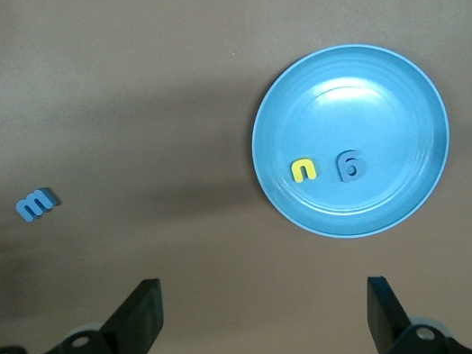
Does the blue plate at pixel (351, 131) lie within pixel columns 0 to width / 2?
No
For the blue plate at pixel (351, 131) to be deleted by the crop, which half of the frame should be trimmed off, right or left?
Right
